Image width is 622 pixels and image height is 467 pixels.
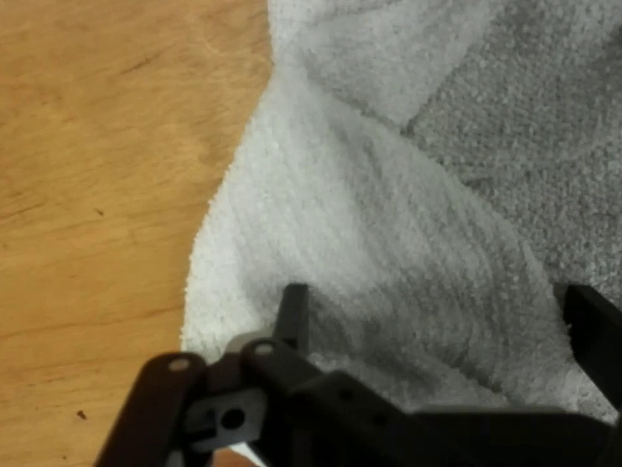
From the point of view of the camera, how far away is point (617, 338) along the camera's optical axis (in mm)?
121

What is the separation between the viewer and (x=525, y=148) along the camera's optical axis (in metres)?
0.14

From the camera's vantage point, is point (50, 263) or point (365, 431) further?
point (50, 263)

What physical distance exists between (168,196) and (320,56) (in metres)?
0.08

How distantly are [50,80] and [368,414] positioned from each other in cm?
16.5

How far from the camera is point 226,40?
16.0cm

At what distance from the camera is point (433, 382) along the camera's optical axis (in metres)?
0.15

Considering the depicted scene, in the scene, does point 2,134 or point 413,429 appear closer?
point 413,429

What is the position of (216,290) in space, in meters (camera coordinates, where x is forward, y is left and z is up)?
(0.172, 0.033, -0.020)

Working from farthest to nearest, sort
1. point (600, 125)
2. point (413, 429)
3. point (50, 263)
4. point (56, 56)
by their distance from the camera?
1. point (50, 263)
2. point (56, 56)
3. point (600, 125)
4. point (413, 429)

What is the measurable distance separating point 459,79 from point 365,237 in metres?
0.06

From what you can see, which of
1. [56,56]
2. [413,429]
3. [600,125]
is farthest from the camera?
[56,56]

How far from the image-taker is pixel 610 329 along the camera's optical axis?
12.4 cm

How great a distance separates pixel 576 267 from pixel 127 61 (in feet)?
0.55

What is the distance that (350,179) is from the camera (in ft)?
0.49

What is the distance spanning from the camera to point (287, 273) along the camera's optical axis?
0.527 feet

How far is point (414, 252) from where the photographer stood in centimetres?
15.0

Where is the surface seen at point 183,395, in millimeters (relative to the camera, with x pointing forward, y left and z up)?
(99, 26, -33)

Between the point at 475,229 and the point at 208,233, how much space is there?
9.0 centimetres

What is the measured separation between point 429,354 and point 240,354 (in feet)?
0.23

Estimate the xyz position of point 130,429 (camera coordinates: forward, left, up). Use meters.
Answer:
(0.090, 0.033, -0.036)

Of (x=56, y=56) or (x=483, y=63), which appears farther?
(x=56, y=56)

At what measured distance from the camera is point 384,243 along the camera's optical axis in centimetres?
15.1
